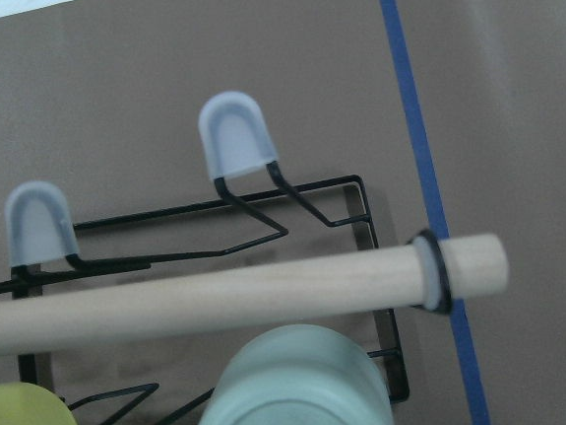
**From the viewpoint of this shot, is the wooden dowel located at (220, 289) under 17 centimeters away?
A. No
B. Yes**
B

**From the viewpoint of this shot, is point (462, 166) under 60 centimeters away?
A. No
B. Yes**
B

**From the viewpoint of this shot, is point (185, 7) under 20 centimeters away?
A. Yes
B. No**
B

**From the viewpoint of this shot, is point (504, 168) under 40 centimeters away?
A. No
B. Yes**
B

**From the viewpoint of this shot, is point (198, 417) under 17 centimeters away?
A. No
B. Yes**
A

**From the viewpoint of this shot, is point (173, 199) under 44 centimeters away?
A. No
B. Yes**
B

